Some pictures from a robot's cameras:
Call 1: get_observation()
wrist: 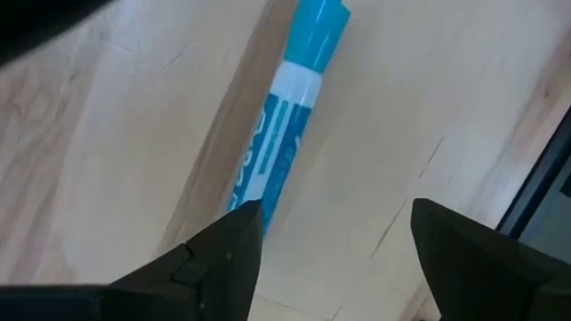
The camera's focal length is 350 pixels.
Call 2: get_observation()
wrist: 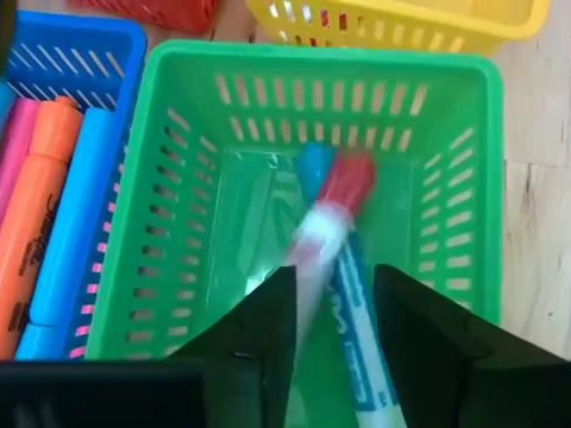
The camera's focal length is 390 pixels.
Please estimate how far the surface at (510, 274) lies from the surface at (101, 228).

15.5 centimeters

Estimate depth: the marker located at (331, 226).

14.0 centimeters

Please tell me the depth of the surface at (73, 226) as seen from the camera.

15.7 centimeters

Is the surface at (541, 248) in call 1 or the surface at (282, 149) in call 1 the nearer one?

the surface at (282, 149) in call 1

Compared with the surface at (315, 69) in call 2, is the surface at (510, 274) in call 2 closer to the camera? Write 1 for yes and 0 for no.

0

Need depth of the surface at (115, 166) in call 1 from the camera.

13.7 centimeters

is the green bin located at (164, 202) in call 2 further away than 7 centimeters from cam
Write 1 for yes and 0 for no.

1

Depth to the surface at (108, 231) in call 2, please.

12.3 centimeters

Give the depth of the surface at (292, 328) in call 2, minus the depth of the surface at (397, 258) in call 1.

-7.5 centimeters

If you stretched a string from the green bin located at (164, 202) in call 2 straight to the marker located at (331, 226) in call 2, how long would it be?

5.9 centimeters

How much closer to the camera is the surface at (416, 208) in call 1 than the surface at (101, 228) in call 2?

2.1 centimeters

